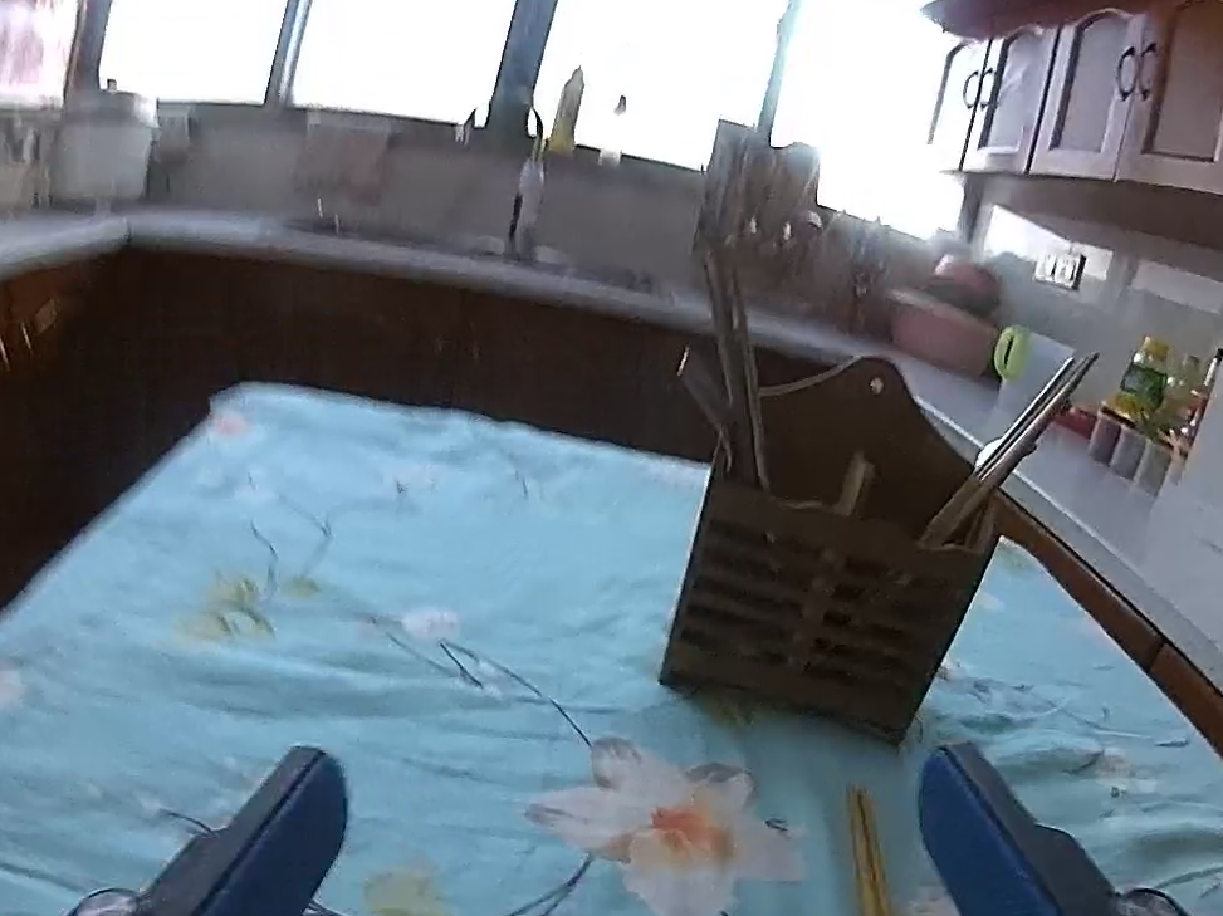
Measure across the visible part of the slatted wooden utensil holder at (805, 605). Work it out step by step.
Physical span ≈ 19.0 cm
Opposite edges: (800, 708), (889, 363)
Span in the image = √((889 − 800)² + (708 − 363)²) = 356 px
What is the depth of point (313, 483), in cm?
51.3
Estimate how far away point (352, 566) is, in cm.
42.9
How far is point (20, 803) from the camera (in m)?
0.212
